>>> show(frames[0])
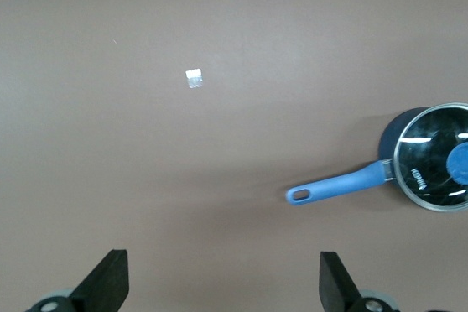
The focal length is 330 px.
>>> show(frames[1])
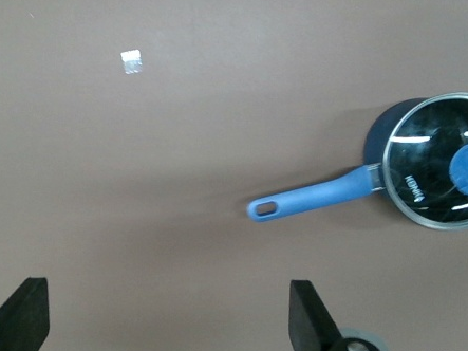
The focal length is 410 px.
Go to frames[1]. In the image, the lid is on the right.
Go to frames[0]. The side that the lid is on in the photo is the right.
